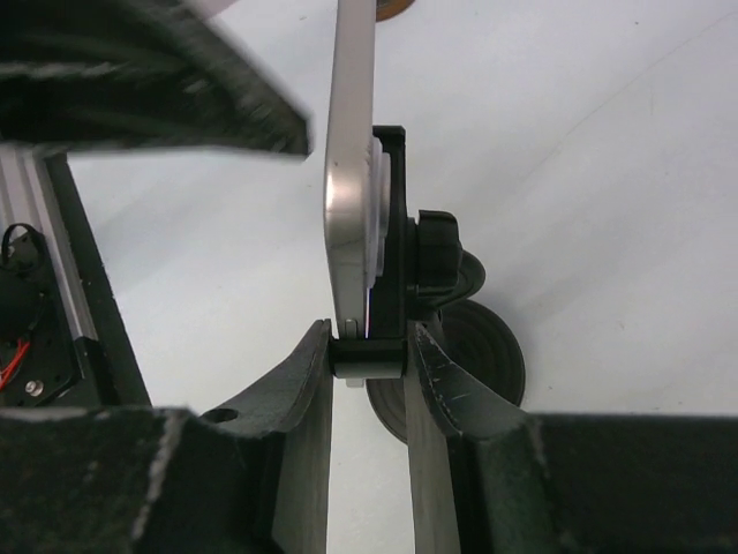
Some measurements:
What's the z-distance of point (388, 386) from the camera?
(A) 6.5 inches
(B) 25.5 inches
(C) 3.3 inches
(D) 12.9 inches
-> (D)
depth from camera for point (434, 507)
(A) 3.0 inches
(B) 1.9 inches
-> (A)
camera to point (83, 230) distance pls
(A) 41.3 inches
(B) 19.0 inches
-> (B)
At what distance from the camera does point (218, 352) appear?
(A) 27.3 inches
(B) 15.0 inches
-> (B)
What depth would a depth sensor at the camera report for point (57, 214)?
(A) 19.7 inches
(B) 9.2 inches
-> (A)
camera to point (164, 139) distance pls
(A) 1.6 inches
(B) 5.0 inches
(C) 2.9 inches
-> (B)
distance camera point (319, 98)
(A) 10.4 inches
(B) 18.4 inches
-> (B)
Estimate the true distance between point (319, 98) and point (164, 139).
(A) 26.7 inches
(B) 48.8 inches
(C) 14.6 inches
-> (C)
